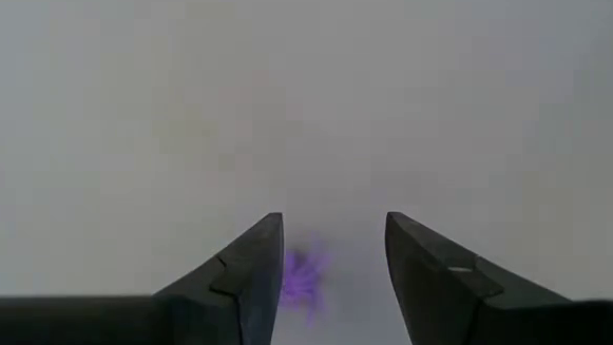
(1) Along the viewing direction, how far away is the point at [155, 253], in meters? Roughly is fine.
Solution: 0.12
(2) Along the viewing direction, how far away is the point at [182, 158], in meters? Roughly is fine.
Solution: 0.13
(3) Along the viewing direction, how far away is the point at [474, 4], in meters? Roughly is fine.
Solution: 0.13
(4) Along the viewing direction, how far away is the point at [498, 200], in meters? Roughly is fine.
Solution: 0.12
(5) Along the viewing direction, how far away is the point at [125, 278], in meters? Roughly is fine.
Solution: 0.12
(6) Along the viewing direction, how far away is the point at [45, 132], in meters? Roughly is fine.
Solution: 0.13
